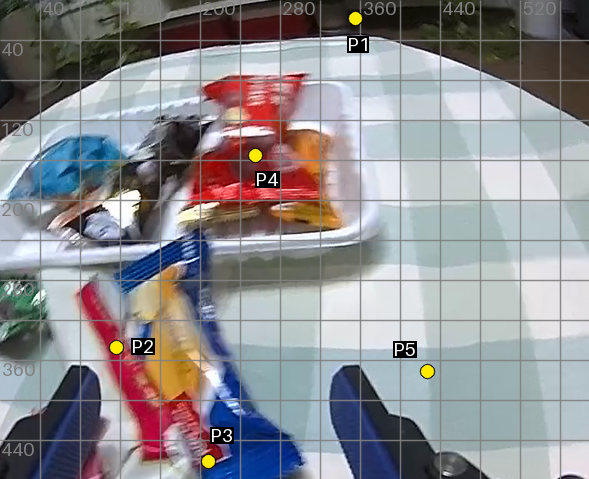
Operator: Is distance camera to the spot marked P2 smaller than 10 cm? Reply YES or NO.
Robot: NO
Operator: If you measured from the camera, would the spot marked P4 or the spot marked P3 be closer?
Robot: the spot marked P3
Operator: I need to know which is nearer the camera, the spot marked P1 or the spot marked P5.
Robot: the spot marked P5
